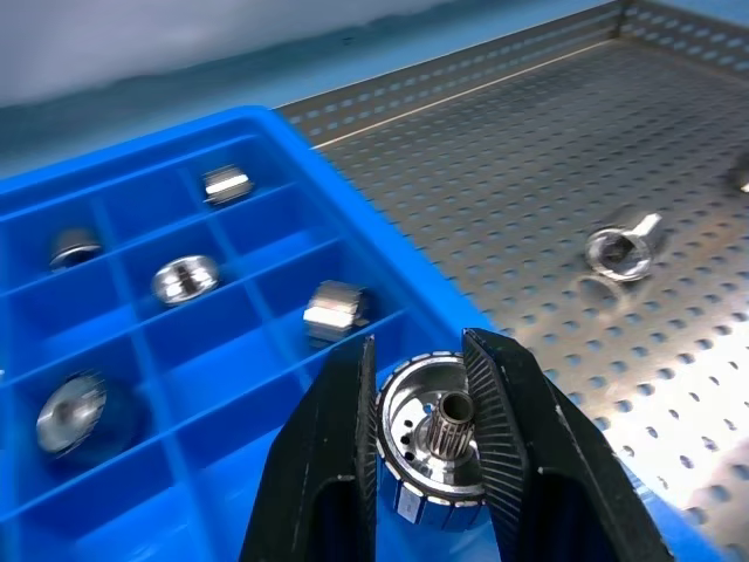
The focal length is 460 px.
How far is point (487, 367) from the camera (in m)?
0.083
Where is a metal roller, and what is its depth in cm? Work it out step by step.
Position in the image: (430, 480)
Edges: (424, 354), (433, 526)
Size in pixels = sqrt((433 - 424)^2 + (526 - 354)^2) = 172 px
Physical size ≈ 4.1 cm
Depth = focal length * physical size / size in pixels = 460 * 4.1 / 172 = 11.0 cm
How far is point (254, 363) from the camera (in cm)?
22.3
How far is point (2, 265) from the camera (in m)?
0.232
